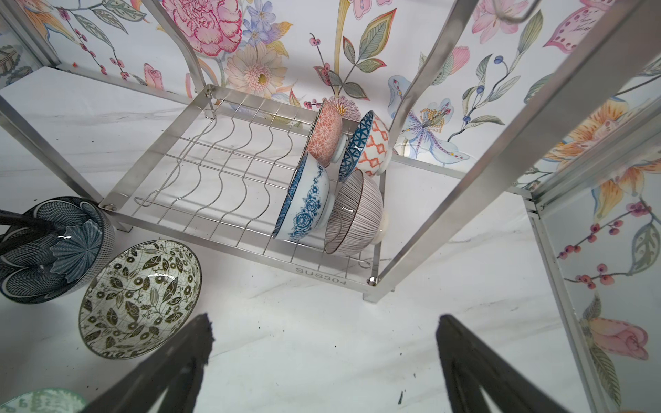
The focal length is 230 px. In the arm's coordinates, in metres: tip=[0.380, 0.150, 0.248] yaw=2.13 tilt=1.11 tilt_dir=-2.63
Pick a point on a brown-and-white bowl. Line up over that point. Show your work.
Brown-and-white bowl: pixel (356, 227)
Spot straight below the gripper: (299, 363)
Error right in the picture ~ 0.053 m
Error up in the picture ~ 0.112 m
Picture right, in the arm's axes = (cos(yaw), sin(yaw)) = (cos(2.13), sin(2.13)) = (-0.531, 0.848)
Picture up, in the arm's axes = (-sin(yaw), cos(yaw)) = (-0.848, -0.531)
Move = error right * picture right + error up * picture up = 0.053 * (-0.531, 0.848) + 0.112 * (-0.848, -0.531) = (-0.123, -0.015) m
Goal = tip + move = (0.380, 0.150) + (-0.123, -0.015) = (0.257, 0.135) m
Length of the move = sqrt((-0.123)**2 + (-0.015)**2) = 0.124 m
Lined up already (within 0.02 m)? 0.124 >= 0.02, so no
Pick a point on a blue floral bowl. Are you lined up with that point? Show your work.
Blue floral bowl: pixel (53, 264)
Spot straight below the gripper: (299, 363)
Error right in the picture ~ -0.324 m
Error up in the picture ~ 0.098 m
Picture right, in the arm's axes = (cos(yaw), sin(yaw)) = (cos(2.13), sin(2.13)) = (-0.531, 0.848)
Picture up, in the arm's axes = (-sin(yaw), cos(yaw)) = (-0.848, -0.531)
Move = error right * picture right + error up * picture up = -0.324 * (-0.531, 0.848) + 0.098 * (-0.848, -0.531) = (0.089, -0.327) m
Goal = tip + move = (0.380, 0.150) + (0.089, -0.327) = (0.469, -0.177) m
Length of the move = sqrt(0.089**2 + (-0.327)**2) = 0.339 m
Lined up (within 0.02 m)? 0.339 >= 0.02, so no
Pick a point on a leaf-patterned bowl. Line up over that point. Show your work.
Leaf-patterned bowl: pixel (141, 297)
Spot straight below the gripper: (299, 363)
Error right in the picture ~ -0.204 m
Error up in the picture ~ 0.064 m
Picture right, in the arm's axes = (cos(yaw), sin(yaw)) = (cos(2.13), sin(2.13)) = (-0.531, 0.848)
Picture up, in the arm's axes = (-sin(yaw), cos(yaw)) = (-0.848, -0.531)
Move = error right * picture right + error up * picture up = -0.204 * (-0.531, 0.848) + 0.064 * (-0.848, -0.531) = (0.054, -0.207) m
Goal = tip + move = (0.380, 0.150) + (0.054, -0.207) = (0.434, -0.057) m
Length of the move = sqrt(0.054**2 + (-0.207)**2) = 0.214 m
Lined up already (within 0.02 m)? 0.214 >= 0.02, so no
